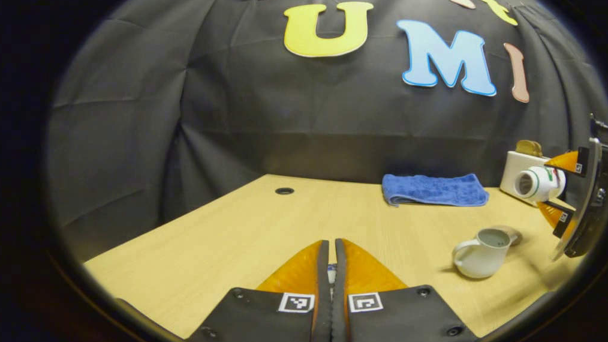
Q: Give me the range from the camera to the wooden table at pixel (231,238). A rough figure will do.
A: 32 cm
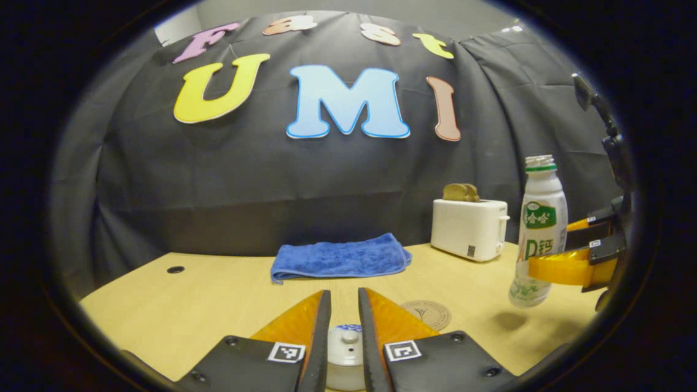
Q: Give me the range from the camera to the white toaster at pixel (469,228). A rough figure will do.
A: 42 cm
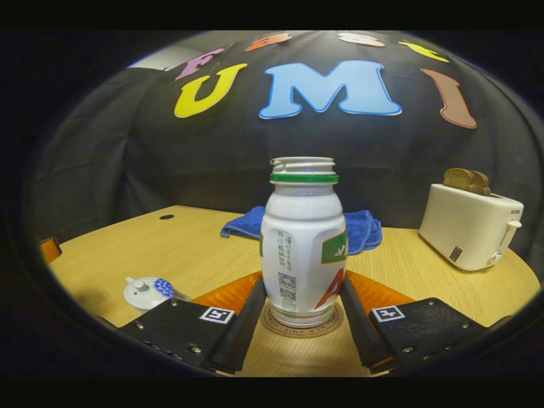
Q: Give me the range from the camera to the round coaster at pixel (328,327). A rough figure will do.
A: 12 cm
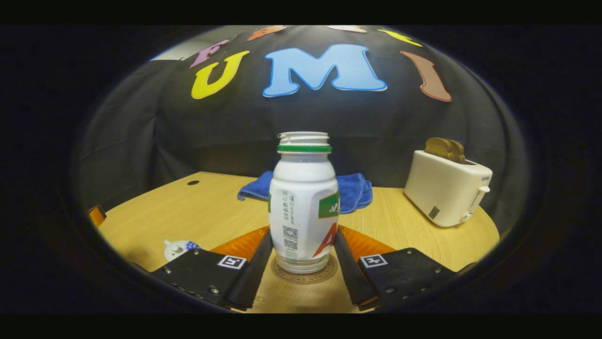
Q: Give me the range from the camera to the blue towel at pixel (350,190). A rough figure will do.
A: 36 cm
